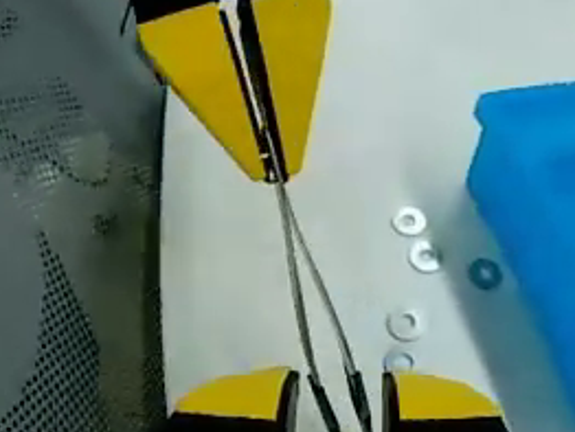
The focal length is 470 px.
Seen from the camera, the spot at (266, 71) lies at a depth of 106mm.
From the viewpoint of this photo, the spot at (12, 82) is 176mm away.
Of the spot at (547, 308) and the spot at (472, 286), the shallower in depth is the spot at (547, 308).
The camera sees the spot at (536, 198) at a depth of 158mm.
